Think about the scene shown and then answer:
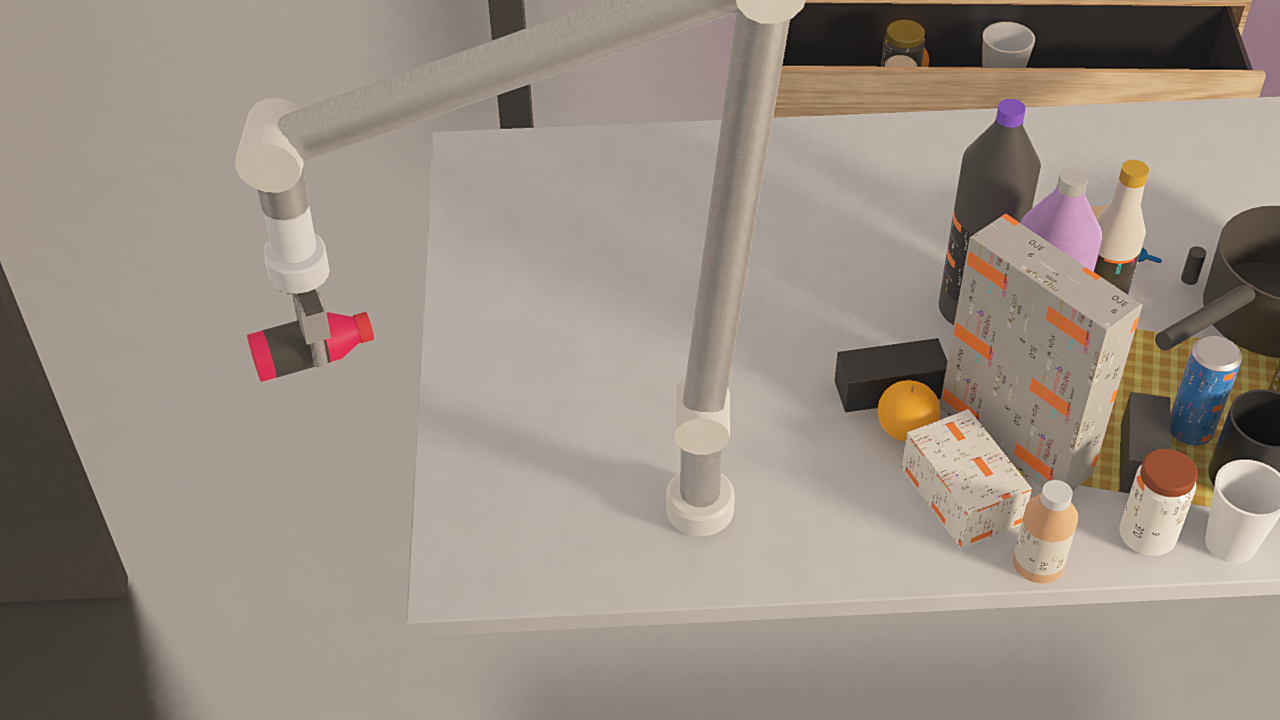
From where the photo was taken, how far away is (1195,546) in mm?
1818

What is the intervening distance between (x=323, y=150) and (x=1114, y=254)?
0.96 m

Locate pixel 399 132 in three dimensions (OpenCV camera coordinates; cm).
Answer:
(-48.7, -46.1, 339.5)

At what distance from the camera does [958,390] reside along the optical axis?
6.260 ft

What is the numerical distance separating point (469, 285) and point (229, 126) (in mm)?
1497

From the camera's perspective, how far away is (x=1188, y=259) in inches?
81.47

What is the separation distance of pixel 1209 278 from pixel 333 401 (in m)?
1.51

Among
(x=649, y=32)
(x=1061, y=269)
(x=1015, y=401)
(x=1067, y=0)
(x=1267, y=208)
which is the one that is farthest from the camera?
(x=1067, y=0)

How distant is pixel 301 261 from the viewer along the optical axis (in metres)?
1.57

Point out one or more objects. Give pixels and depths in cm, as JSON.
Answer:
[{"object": "jar", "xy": [1158, 502], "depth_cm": 174.0}, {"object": "cup", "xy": [1246, 495], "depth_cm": 180.1}]

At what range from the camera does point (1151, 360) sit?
2.00m

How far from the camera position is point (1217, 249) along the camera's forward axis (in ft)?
6.59

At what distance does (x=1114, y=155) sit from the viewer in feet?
7.42

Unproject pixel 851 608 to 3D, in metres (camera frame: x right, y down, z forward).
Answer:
(0.225, 0.265, 1.786)

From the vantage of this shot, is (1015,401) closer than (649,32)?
No

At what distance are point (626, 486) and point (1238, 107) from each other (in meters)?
1.07

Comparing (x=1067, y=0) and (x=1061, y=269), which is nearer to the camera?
(x=1061, y=269)

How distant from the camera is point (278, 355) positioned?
1.64 metres
